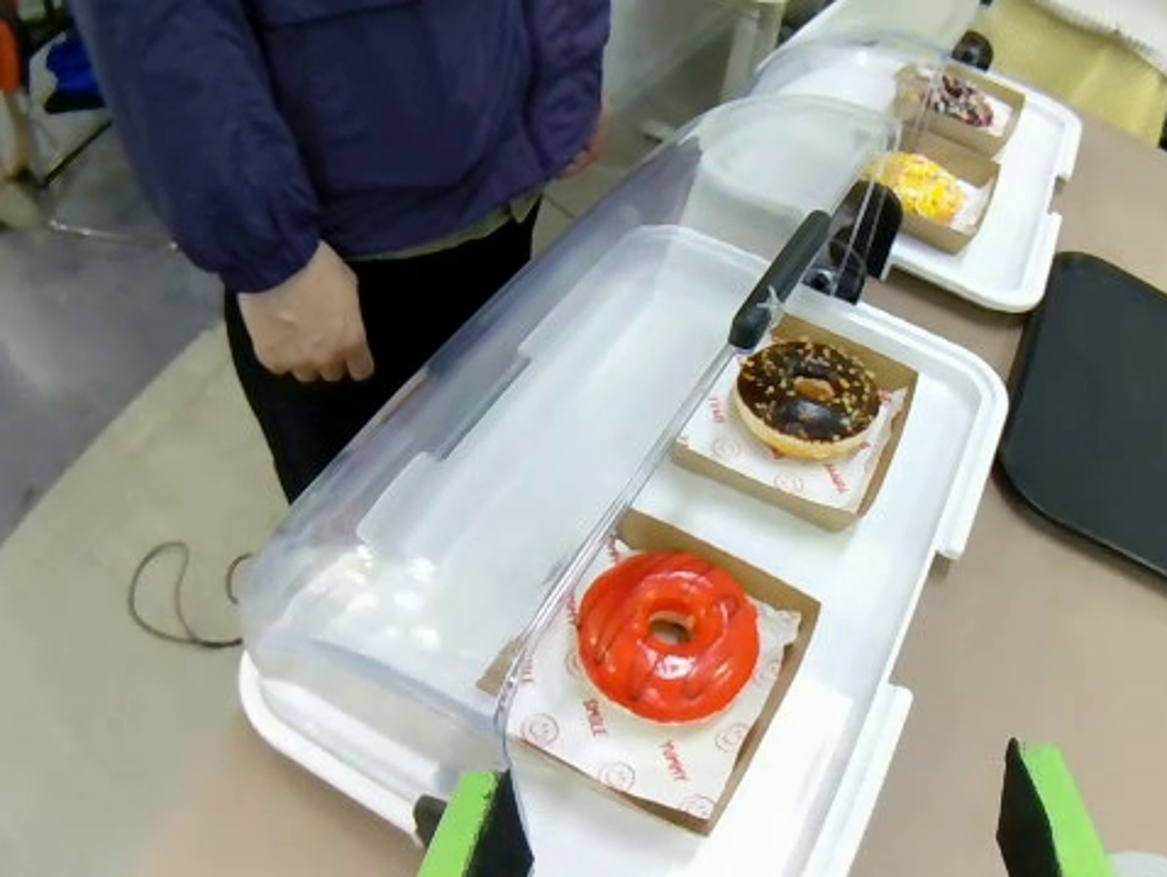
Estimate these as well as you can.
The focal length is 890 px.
Prompt: How far is it from the donut located at column 670, row 626 over to the black tray located at column 1146, row 438? In cm, please. A rough figure will do.
Response: 43

Prompt: Planning a pinch grasp on the donut located at column 670, row 626: how wide is it? In cm, please. A rough figure will do.
Response: 9

Prompt: Report the depth value at the black tray located at column 1146, row 438. In cm, please. A rough figure will do.
Response: 63

